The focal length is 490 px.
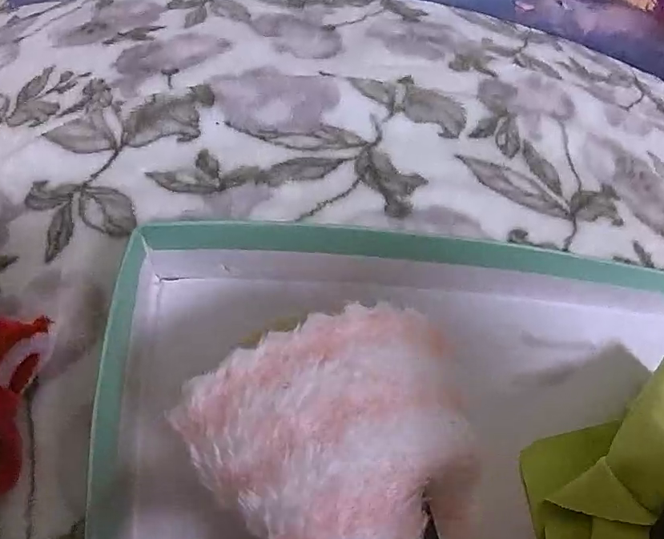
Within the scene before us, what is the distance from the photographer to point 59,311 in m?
0.164

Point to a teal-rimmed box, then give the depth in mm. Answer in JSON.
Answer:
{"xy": [110, 393], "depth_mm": 126}

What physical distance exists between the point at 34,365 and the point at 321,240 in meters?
0.104

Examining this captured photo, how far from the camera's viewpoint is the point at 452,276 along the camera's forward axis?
179 mm

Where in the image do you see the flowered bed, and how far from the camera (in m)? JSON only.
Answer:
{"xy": [274, 113], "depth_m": 0.228}

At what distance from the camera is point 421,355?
115mm

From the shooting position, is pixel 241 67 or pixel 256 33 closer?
pixel 241 67

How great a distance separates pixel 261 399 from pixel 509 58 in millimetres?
306

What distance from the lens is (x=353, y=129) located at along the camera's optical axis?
0.770ft

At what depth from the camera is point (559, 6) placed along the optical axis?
332mm

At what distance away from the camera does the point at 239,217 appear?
0.196m

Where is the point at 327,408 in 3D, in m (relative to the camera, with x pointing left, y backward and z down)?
(0.001, -0.096, 0.028)

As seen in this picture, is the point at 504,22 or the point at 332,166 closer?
the point at 332,166

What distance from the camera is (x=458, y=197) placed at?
0.220 meters

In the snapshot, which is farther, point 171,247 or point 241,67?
point 241,67

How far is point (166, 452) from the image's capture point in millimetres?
139

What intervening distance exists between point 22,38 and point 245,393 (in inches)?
12.97

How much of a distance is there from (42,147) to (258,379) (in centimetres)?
17.0

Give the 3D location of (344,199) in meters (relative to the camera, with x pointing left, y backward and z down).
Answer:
(-0.005, -0.208, -0.030)
